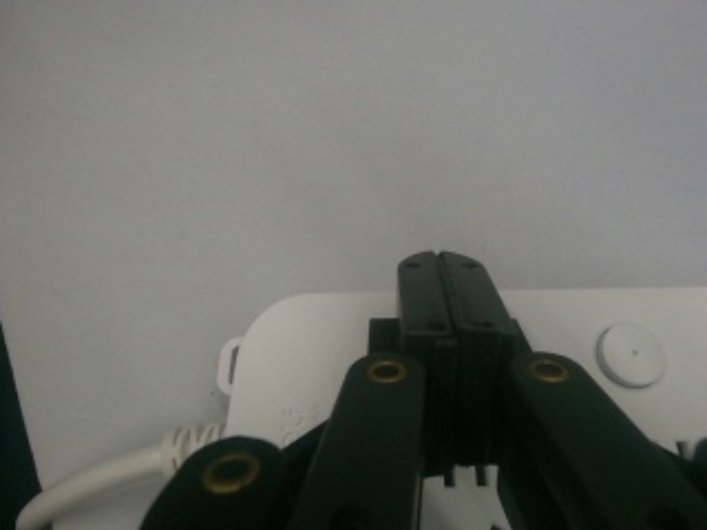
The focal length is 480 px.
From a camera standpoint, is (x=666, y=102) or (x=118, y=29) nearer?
(x=666, y=102)

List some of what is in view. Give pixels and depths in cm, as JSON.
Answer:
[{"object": "power strip", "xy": [688, 352], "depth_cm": 10.8}]

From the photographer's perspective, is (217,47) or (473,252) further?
(217,47)

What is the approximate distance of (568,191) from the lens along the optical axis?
0.541 ft

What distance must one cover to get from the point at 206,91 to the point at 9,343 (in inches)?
4.41

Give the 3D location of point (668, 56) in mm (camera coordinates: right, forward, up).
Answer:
(133, 192, 88)

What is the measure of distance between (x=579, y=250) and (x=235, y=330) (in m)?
0.114

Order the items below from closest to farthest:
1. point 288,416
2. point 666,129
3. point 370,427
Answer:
point 370,427 < point 288,416 < point 666,129

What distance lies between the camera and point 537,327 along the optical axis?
0.105 m

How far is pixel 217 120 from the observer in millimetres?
188

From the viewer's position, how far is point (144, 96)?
195 millimetres

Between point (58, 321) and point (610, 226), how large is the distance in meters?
0.181

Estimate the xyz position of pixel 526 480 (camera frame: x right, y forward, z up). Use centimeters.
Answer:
(2.4, 6.5, -3.0)

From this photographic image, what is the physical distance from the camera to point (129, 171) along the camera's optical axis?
0.584 feet

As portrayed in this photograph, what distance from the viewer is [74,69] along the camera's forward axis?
0.204 m

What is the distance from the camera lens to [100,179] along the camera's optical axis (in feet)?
0.581

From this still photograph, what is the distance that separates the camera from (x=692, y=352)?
10.7 cm

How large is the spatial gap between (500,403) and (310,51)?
6.85 inches
